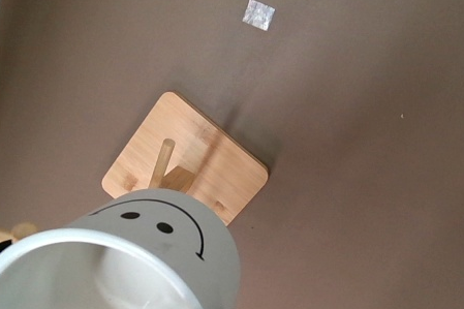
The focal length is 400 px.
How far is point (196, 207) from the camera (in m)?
0.213
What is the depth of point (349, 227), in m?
0.492
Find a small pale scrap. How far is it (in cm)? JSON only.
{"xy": [258, 16], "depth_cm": 43.5}
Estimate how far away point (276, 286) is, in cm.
53.2
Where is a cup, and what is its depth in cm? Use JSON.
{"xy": [99, 291], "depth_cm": 21.7}
